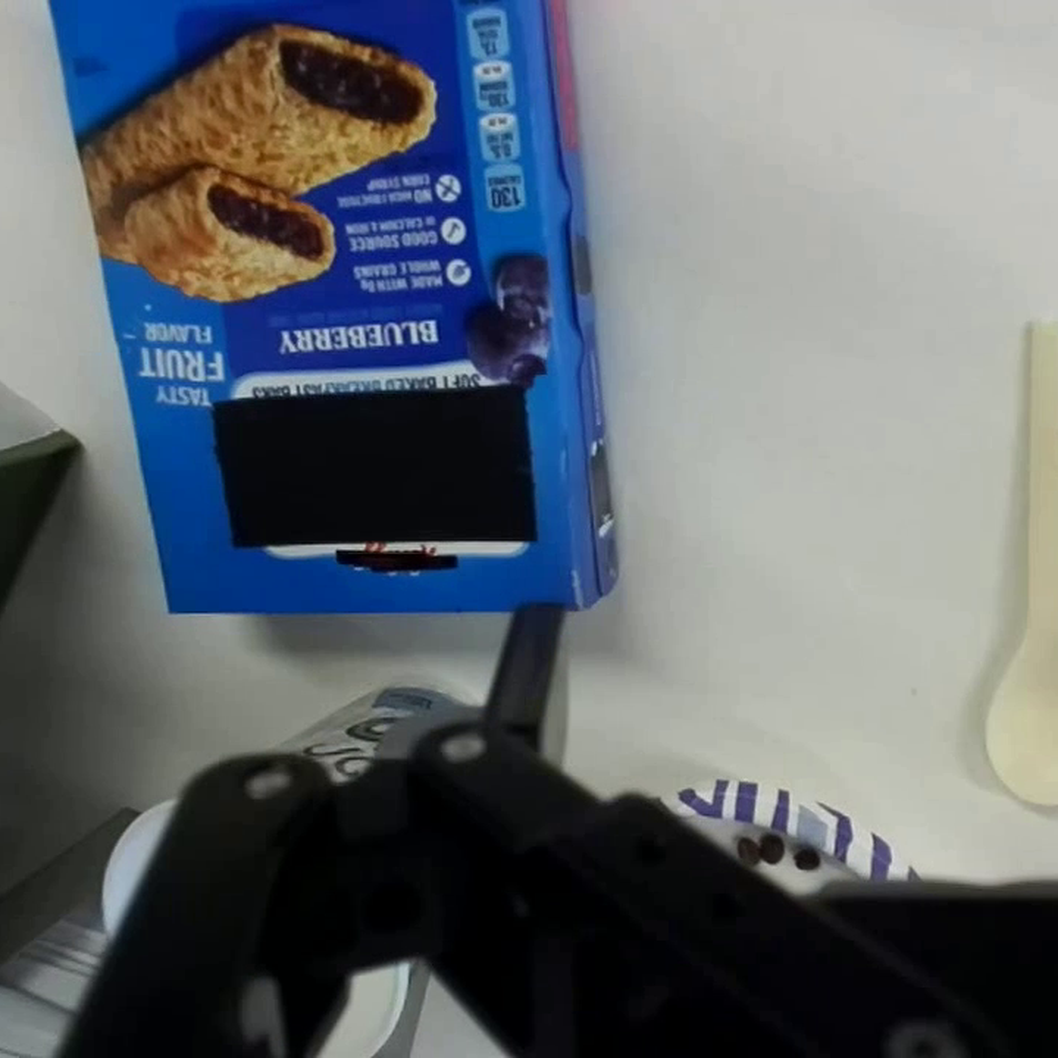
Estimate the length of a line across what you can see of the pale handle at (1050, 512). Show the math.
Actual span ≈ 9.4 cm
Edges: (1050, 322), (1050, 629)
Apparent span = 629 - 322 = 307 px
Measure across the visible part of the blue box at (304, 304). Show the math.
Actual span ≈ 14.7 cm
Edges: (113, 322), (589, 278)
Apparent span = √((589 - 113)² + (322 - 278)²) = 478 px
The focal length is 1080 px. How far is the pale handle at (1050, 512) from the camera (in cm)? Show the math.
Distance from the camera = focal length × actual span / apparent span = 1080 × 9.4 / 307 = 33.1 cm
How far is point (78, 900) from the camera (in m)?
0.38
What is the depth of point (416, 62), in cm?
29.1
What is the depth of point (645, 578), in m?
0.36
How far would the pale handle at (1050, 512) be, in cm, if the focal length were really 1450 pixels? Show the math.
Distance from the camera = focal length × actual span / apparent span = 1450 × 9.4 / 307 = 44.4 cm
